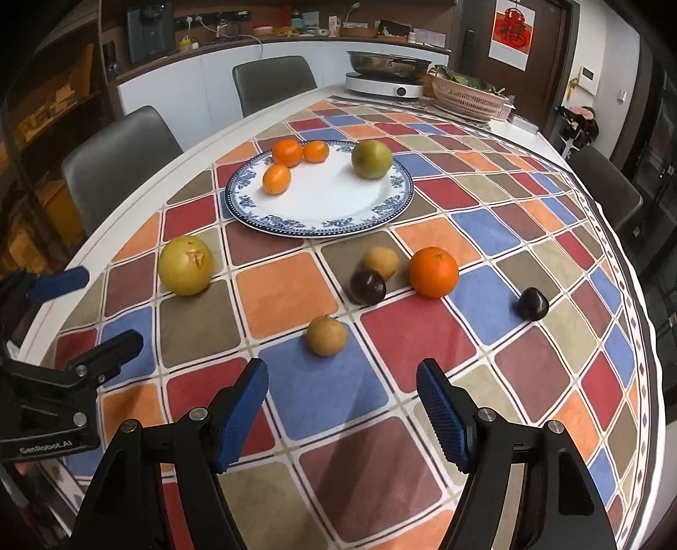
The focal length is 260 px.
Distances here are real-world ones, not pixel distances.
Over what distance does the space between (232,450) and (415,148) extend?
1.466 ft

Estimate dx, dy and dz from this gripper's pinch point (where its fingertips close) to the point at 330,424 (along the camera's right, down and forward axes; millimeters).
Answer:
(-9, 44, 14)

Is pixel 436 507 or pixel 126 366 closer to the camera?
pixel 436 507

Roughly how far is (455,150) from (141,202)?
52.2cm

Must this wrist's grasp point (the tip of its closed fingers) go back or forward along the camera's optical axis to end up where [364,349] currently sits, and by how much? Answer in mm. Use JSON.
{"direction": "forward", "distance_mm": 44}

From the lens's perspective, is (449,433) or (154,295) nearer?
(449,433)

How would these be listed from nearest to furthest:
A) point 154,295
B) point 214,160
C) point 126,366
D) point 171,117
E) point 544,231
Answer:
1. point 126,366
2. point 154,295
3. point 544,231
4. point 214,160
5. point 171,117

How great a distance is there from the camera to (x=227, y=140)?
15.52 inches

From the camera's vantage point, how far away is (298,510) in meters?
0.110

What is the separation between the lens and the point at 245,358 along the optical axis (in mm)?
166

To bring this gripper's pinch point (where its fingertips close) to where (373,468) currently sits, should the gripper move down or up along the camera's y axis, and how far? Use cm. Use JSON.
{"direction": "down", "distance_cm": 6.7}

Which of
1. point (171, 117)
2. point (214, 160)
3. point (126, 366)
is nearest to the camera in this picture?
point (126, 366)

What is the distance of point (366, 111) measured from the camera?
498mm

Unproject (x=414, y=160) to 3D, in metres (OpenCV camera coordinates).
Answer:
(0.107, -0.195, 0.343)

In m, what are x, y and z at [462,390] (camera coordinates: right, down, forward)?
(0.045, 0.037, 0.086)

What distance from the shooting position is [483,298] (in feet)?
0.657

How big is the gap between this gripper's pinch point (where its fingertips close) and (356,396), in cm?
3.9

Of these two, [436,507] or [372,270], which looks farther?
[372,270]

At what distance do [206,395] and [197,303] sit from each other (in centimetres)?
7.8

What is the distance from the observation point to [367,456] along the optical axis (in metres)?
0.132

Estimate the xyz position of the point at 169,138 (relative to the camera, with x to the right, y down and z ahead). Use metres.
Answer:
(-0.538, -0.475, 0.573)

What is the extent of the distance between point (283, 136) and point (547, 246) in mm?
443

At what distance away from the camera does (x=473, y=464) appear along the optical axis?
0.188 feet

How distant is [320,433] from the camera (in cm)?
13.9

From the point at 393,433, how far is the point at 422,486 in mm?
41

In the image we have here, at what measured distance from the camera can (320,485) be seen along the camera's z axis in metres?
0.120

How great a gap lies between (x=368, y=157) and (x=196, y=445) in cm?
29.5
